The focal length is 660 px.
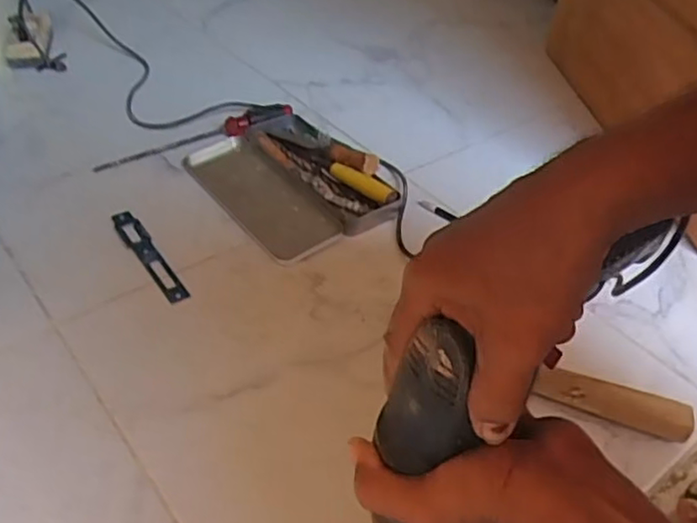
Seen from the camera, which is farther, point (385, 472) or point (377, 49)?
point (377, 49)

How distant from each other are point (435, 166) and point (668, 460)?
0.522 metres

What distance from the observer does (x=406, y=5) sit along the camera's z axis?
57.89 inches

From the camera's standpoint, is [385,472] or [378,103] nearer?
[385,472]

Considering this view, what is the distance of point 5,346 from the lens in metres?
0.685

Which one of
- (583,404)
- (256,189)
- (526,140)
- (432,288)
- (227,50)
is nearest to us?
(432,288)

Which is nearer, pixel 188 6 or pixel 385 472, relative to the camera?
pixel 385 472

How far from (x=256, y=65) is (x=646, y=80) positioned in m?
0.649

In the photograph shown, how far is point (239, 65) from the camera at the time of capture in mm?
1190

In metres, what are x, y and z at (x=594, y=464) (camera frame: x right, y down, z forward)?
(0.125, 0.104, 0.335)

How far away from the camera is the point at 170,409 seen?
634mm

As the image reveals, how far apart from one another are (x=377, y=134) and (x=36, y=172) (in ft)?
1.621

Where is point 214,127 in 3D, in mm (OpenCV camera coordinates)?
(-207, -207, 1015)

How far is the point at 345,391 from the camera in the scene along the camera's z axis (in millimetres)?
654

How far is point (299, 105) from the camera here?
1080 millimetres

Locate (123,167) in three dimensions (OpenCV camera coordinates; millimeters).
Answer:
(-318, -132, 928)

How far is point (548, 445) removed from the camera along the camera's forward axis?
349mm

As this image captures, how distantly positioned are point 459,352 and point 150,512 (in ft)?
1.210

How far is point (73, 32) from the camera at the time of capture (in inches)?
48.93

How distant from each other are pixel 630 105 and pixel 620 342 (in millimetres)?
455

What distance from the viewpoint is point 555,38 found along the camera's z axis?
1185 mm

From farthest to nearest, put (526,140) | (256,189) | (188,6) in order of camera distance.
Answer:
1. (188,6)
2. (526,140)
3. (256,189)

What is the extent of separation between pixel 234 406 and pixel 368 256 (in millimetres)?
260
